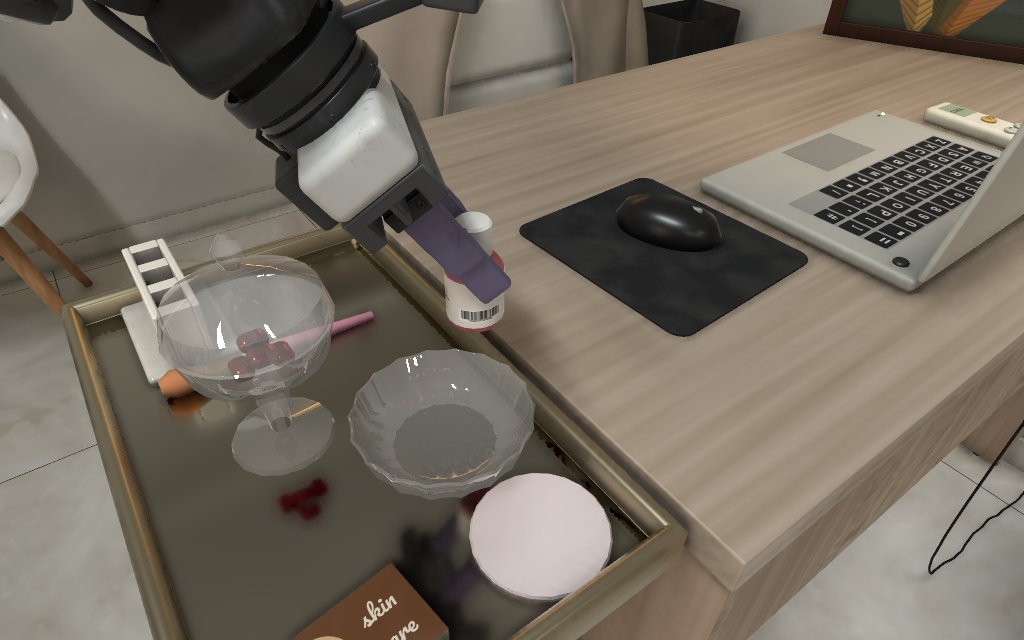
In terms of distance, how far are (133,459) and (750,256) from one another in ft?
1.725

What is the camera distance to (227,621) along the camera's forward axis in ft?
1.152

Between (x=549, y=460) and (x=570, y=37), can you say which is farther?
(x=570, y=37)

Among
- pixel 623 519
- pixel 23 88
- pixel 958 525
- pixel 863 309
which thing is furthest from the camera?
pixel 23 88

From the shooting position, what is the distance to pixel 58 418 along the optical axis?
1.425 m

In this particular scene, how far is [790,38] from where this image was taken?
45.78 inches

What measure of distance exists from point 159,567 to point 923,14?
135.0cm

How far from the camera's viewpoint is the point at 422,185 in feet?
0.923

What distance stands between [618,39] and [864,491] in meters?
0.942

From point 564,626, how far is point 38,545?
1265 millimetres

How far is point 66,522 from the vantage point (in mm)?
1223

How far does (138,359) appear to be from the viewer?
512 mm

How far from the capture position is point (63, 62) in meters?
1.631

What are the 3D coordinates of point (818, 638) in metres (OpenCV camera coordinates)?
(0.516, 0.536, 1.078)

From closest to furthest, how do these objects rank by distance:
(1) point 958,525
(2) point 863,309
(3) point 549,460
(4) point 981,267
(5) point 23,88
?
(3) point 549,460, (2) point 863,309, (4) point 981,267, (1) point 958,525, (5) point 23,88

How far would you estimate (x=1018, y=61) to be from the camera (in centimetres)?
106.8

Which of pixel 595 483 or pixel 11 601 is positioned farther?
pixel 11 601

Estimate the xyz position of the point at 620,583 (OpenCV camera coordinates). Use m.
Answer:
(0.060, 0.146, 0.355)

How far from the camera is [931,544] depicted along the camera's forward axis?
1220 millimetres

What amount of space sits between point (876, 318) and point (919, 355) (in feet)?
0.154

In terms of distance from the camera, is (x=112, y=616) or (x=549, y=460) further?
(x=112, y=616)

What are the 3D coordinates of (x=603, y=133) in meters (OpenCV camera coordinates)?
(0.116, -0.237, 0.814)

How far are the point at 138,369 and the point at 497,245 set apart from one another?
1.040ft
